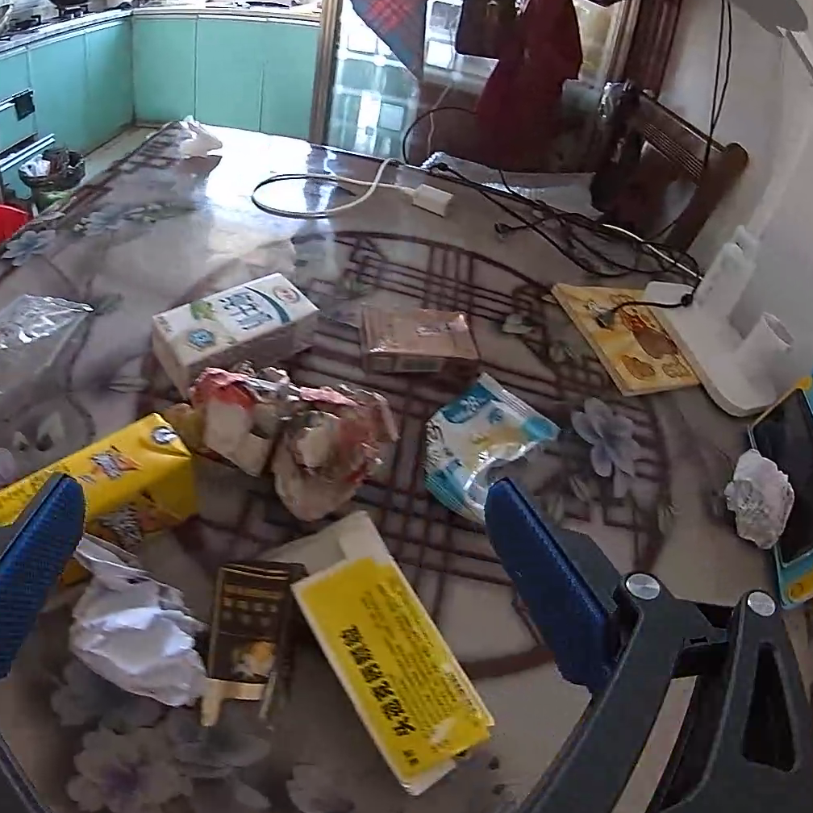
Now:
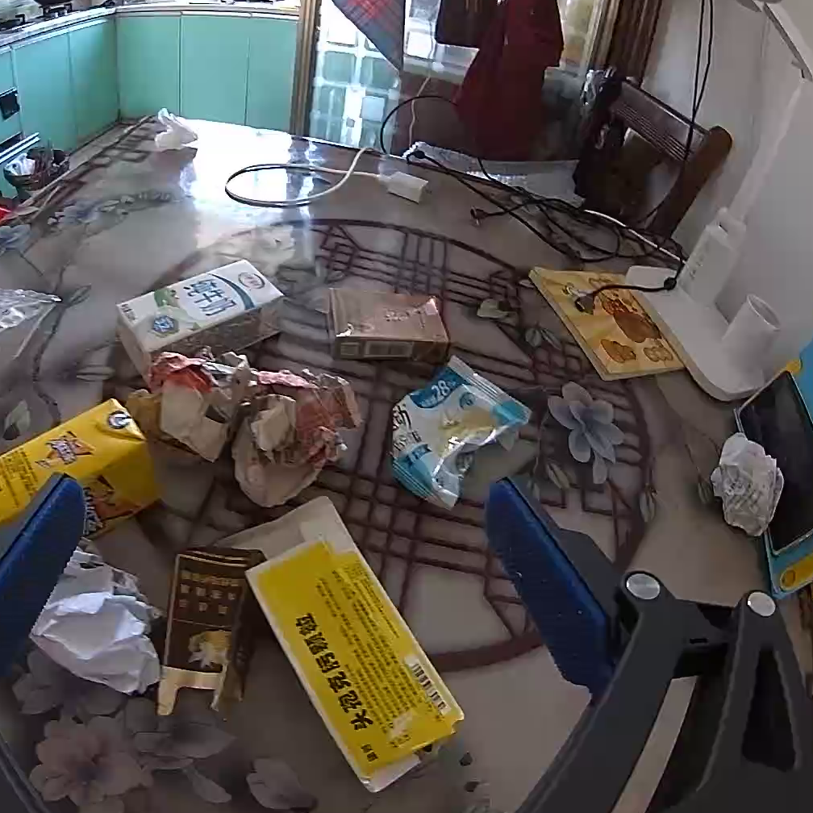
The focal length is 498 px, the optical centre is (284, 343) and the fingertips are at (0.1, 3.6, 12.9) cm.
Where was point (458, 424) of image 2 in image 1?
[488, 439]
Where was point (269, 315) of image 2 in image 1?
[304, 329]
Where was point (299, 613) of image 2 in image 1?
[344, 625]
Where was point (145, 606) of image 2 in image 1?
[191, 619]
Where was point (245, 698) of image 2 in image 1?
[289, 708]
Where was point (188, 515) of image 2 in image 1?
[226, 528]
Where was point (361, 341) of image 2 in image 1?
[394, 356]
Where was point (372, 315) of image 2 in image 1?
[404, 331]
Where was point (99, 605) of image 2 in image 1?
[148, 620]
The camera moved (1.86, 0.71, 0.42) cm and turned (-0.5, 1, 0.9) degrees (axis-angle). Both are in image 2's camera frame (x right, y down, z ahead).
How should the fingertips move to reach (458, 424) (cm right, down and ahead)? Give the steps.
In image 1: (488, 439)
Lens distortion: too large to triangulate
Estimated depth ≈ 31.5 cm
Right of the camera ≈ 11.6 cm
Down from the camera ≈ 5.4 cm
From the fingertips = (right, down, depth) − fingertips = (11.6, 5.4, 31.5) − (0.1, 3.6, 12.9) = (11.5, 1.8, 18.6) cm
Is that point where the fingertips would close? no
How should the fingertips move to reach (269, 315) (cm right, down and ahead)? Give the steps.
In image 1: (304, 329)
Lens distortion: small
With the camera's turn undone = (304, 329) rotated by (0.5, -1, -0.9) degrees = (295, 324)
Parallax in x = 295 − 269 = 26 px
Pixels from centre = 295 − 284 = 11 px
Depth = (focal length × move right − pixels from centre × move ahead) ÷ parallax = (498 × 1.86 − 11 × 0.42) ÷ 26 = (926.28 − 4.62) ÷ 26 = 921.66 ÷ 26 = 35.4 cm
Right of the camera = (x − centre x) × depth ÷ focal length = (269 − 284) × 35.4 ÷ 498 = -1.1 cm
Down from the camera = (y − centre y) × depth ÷ focal length = (315 − 343) × 35.4 ÷ 498 = -2.0 cm
From the fingertips = (right, down, depth) − fingertips = (-1.1, -2.0, 35.4) − (0.1, 3.6, 12.9) = (-1.2, -5.6, 22.5) cm
Is that point where the fingertips would close? no
